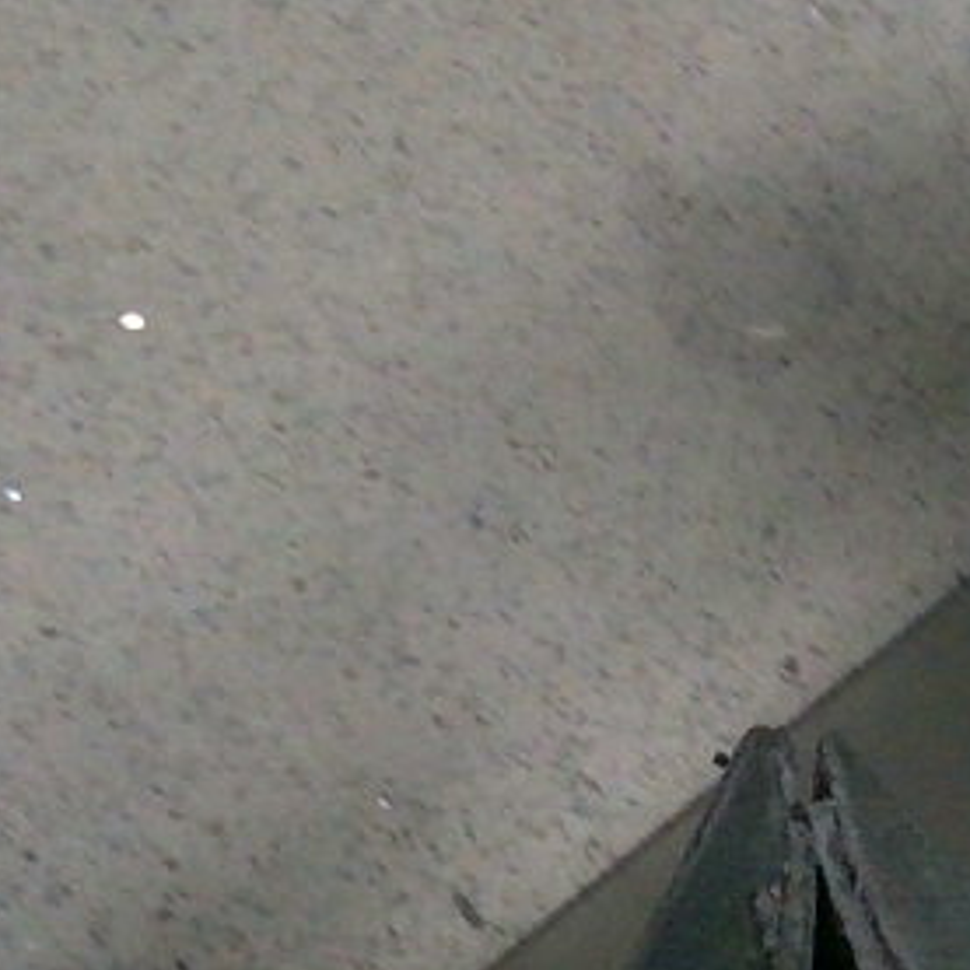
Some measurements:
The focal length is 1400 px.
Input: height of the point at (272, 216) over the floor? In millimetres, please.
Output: 0 millimeters.
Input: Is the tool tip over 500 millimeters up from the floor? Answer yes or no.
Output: No.
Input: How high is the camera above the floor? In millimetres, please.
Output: 286 millimeters.
